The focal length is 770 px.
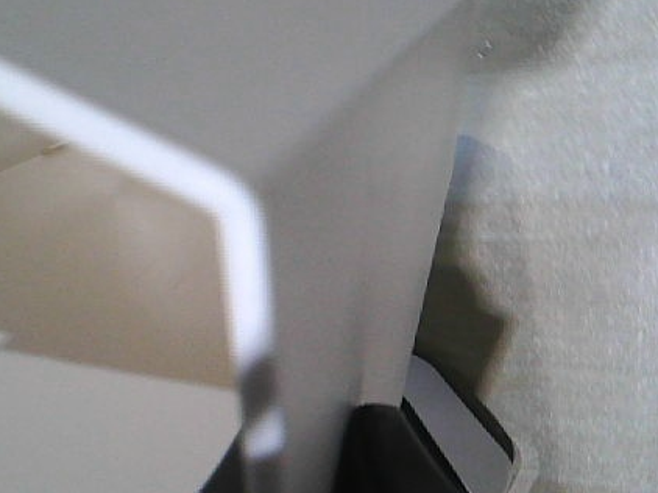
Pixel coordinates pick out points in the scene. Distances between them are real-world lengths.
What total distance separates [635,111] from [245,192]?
0.717 meters

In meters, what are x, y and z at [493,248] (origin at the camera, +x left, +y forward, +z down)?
(-0.170, 0.799, 0.003)

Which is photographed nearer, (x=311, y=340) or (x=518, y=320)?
(x=311, y=340)

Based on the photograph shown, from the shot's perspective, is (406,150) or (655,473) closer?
(406,150)

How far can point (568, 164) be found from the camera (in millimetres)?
753

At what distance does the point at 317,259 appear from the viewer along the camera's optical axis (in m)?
0.099

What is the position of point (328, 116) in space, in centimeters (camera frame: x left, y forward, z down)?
(0.0, 9.7, -1.6)

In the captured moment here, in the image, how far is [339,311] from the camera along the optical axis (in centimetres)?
11.8

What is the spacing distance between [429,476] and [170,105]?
0.174ft

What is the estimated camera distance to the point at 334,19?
5.73 inches

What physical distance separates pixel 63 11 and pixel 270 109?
29 mm

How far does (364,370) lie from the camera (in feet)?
0.497

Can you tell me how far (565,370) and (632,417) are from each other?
0.254ft

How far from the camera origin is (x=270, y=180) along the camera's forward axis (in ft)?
0.257

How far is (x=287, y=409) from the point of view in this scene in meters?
0.091

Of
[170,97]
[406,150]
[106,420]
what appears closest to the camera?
[170,97]

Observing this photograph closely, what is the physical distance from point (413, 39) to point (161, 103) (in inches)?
3.40

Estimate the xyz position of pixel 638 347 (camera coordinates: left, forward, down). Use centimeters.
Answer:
(-30.4, 76.1, 9.9)

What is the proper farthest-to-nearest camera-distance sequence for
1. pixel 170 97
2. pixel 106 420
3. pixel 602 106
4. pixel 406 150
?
pixel 602 106
pixel 106 420
pixel 406 150
pixel 170 97

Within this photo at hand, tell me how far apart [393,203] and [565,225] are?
638 millimetres

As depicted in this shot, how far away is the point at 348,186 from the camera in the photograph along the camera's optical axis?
0.114 m

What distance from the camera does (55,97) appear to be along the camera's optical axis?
3.04 inches

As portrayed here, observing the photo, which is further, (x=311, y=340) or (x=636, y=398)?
(x=636, y=398)
